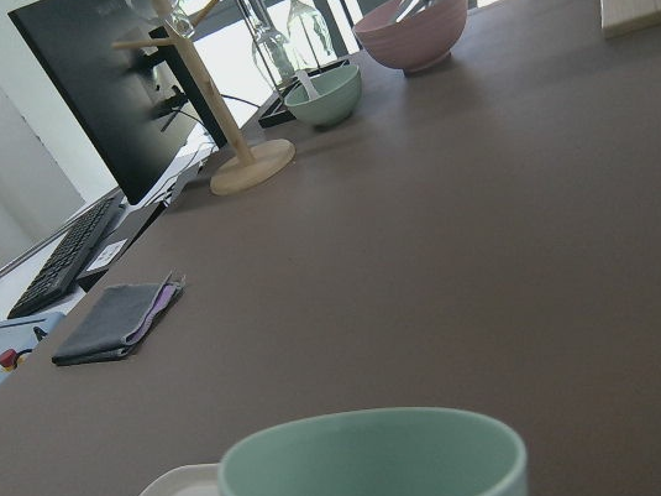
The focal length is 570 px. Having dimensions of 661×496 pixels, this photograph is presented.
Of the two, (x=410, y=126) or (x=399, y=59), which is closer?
(x=410, y=126)

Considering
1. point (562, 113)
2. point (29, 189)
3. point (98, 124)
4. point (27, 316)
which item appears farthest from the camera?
point (29, 189)

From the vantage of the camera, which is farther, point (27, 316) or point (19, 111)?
point (19, 111)

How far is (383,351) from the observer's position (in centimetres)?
43.9

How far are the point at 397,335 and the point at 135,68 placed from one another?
0.834 metres

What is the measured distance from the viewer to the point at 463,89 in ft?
2.713

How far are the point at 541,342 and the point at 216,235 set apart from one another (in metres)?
0.496

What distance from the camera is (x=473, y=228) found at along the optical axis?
52.8 cm

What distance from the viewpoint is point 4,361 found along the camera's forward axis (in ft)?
2.848

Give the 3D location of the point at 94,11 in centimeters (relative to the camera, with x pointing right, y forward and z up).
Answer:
(-40.1, 99.5, 40.1)

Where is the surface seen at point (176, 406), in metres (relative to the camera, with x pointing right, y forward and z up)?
(-0.134, 0.496, -0.137)

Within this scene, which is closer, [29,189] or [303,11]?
[303,11]

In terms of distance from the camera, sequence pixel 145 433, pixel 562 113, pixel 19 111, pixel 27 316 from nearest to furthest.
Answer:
pixel 145 433 → pixel 562 113 → pixel 27 316 → pixel 19 111

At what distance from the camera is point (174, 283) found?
27.05 inches

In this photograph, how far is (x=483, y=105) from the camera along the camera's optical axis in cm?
75.1

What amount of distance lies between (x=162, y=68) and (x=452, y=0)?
58.8 centimetres

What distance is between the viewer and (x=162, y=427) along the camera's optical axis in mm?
479

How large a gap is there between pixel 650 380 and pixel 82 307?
68.0 centimetres

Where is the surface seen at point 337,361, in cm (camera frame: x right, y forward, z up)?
(0.6, 45.3, -9.0)

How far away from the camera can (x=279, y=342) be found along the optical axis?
50.9 cm

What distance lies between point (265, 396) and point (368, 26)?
0.777 m

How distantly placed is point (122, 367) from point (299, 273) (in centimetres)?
20.5

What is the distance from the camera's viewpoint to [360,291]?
52.1cm
